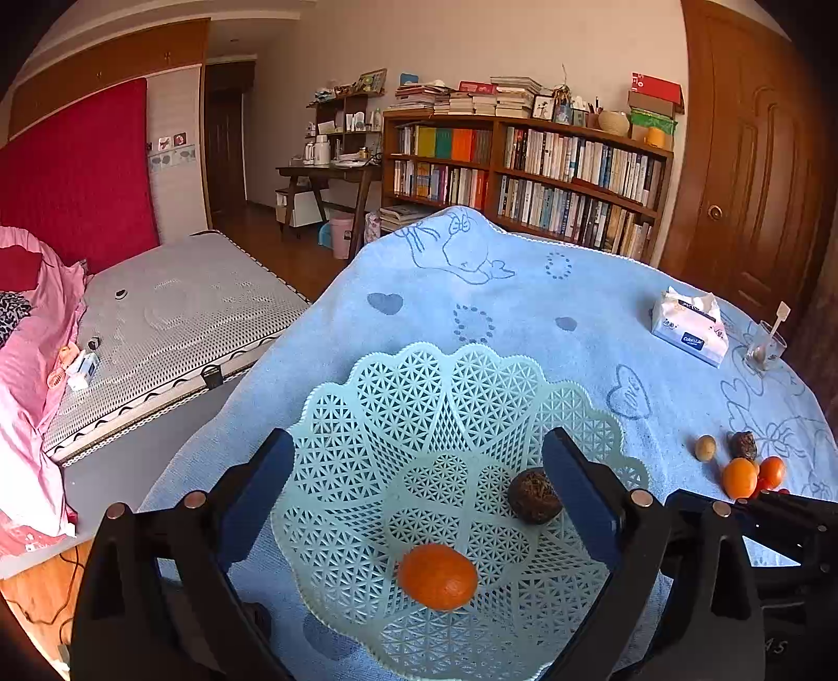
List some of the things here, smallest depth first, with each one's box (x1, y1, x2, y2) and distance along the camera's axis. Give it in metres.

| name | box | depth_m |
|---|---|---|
| orange fruit | [398, 544, 478, 611] | 0.117 |
| dark brown round fruit | [508, 467, 563, 524] | 0.173 |
| light blue plastic basket | [271, 343, 648, 681] | 0.221 |
| red box | [458, 81, 497, 94] | 1.200 |
| wooden bookshelf | [382, 110, 673, 263] | 1.656 |
| wooden bookshelf | [306, 91, 384, 158] | 2.115 |
| pink trash bin | [329, 213, 354, 259] | 2.364 |
| light blue plastic basket | [318, 222, 332, 249] | 2.608 |

